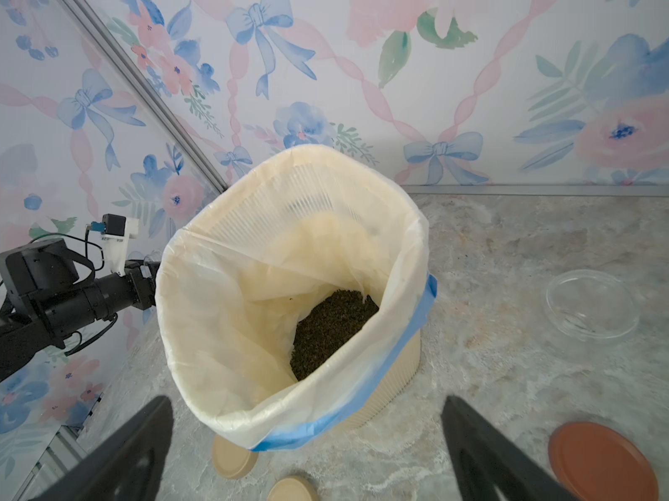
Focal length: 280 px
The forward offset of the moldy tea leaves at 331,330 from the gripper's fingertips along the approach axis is 31.5 centimetres.
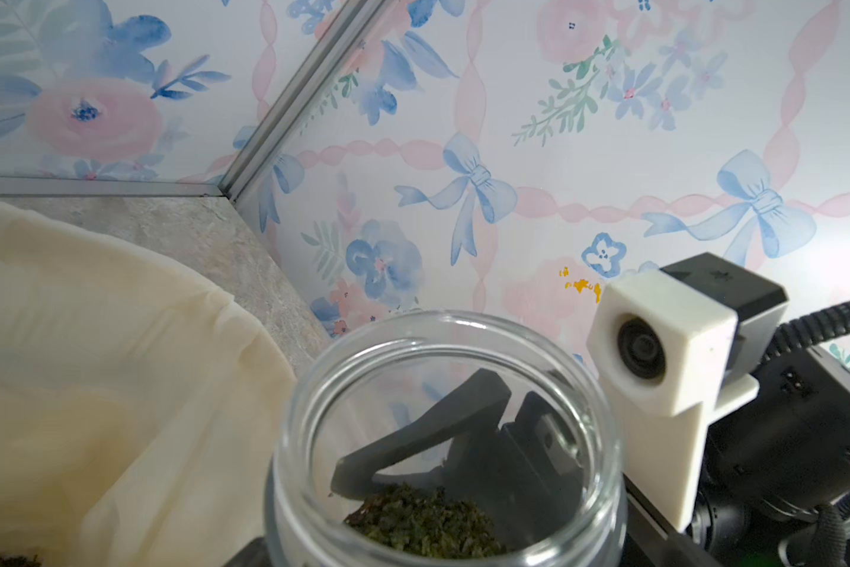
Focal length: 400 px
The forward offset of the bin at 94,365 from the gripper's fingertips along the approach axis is 11.6 centimetres.
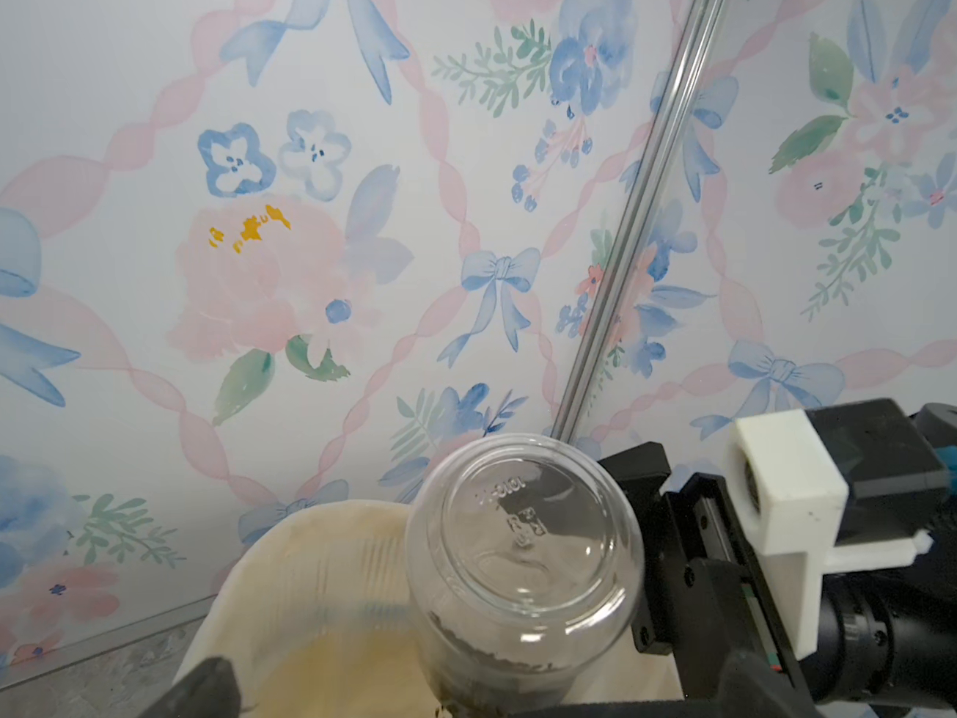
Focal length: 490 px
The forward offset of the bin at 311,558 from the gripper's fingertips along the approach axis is 17.4 centimetres.
